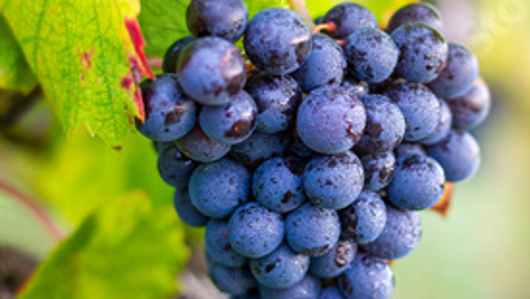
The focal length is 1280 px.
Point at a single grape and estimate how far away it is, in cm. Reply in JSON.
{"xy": [211, 70], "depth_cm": 28.6}
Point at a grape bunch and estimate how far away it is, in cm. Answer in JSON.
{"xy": [309, 170], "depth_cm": 30.2}
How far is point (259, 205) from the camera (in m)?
0.31
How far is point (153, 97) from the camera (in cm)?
29.8
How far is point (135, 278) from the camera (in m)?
0.40
